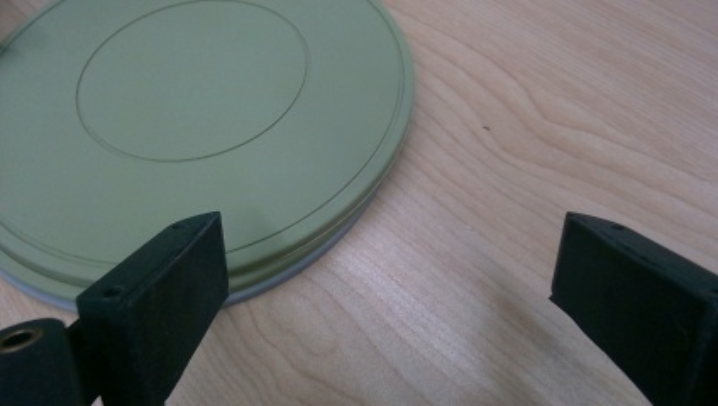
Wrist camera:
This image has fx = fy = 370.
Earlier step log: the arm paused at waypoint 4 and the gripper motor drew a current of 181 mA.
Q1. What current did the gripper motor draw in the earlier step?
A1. The gripper motor drew 181 mA.

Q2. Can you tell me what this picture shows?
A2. A round, flat green object with a greyish rim beneath it rests on a light wood-grain surface, with dark gripper fingers at the left and right edges.

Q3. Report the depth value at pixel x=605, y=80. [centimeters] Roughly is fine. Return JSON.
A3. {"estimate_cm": 16}

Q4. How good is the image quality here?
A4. The scene is evenly lit and fairly clear, though the picture looks a little soft and grainy.

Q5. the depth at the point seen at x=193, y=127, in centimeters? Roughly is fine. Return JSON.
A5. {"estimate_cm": 13}

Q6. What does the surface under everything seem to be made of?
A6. Wood or wood-look laminate

